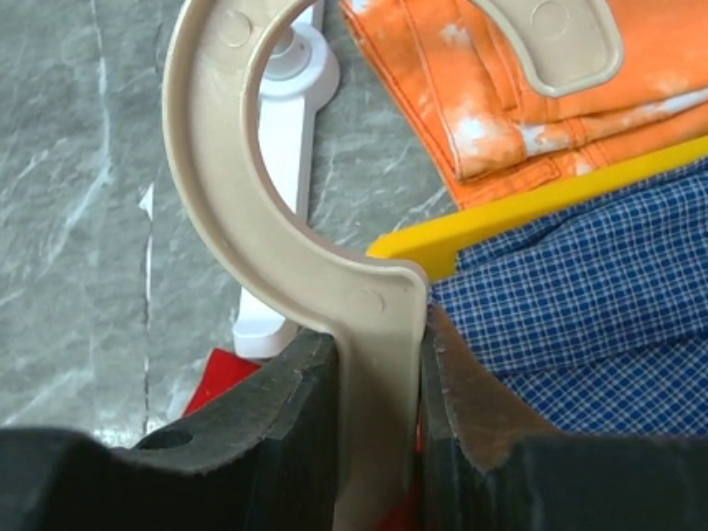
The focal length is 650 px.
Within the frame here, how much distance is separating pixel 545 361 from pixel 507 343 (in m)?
0.019

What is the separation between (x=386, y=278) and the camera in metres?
0.119

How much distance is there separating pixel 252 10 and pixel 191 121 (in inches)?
0.86

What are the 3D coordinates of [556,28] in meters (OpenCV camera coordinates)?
(0.034, -0.040, 0.105)

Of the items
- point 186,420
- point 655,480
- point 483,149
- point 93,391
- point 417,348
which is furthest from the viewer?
point 93,391

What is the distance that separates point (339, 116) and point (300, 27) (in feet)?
0.200

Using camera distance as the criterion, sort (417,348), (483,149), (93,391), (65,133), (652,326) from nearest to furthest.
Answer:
1. (417,348)
2. (652,326)
3. (483,149)
4. (93,391)
5. (65,133)

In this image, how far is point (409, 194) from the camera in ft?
1.283

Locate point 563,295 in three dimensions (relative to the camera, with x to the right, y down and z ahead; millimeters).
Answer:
(99, 14, 301)

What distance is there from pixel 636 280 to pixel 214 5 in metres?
0.249

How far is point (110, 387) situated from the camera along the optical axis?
0.394 m

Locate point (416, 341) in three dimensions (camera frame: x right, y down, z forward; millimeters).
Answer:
(12, 14, 122)

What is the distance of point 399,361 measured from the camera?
12.4 centimetres

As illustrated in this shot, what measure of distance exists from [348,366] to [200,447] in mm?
54

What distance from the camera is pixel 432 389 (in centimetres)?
9.9

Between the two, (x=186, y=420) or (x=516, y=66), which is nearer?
(x=186, y=420)

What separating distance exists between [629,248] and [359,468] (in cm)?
21.8

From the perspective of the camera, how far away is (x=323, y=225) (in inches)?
15.62

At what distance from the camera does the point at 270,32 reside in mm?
109

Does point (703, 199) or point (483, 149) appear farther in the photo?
point (483, 149)

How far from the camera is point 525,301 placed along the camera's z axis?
0.306 m

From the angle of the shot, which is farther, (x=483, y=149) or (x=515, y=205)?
(x=483, y=149)

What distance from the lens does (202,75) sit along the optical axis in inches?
4.41
